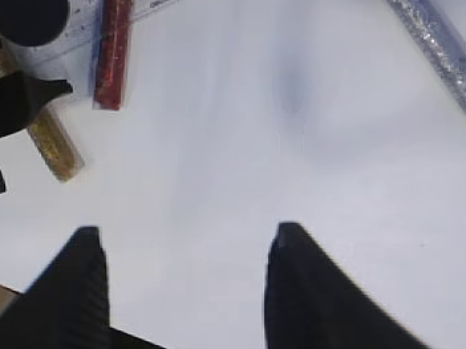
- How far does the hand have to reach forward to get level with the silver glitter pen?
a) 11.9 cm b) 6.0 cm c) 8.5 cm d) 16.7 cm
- d
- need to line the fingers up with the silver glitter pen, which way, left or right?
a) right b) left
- a
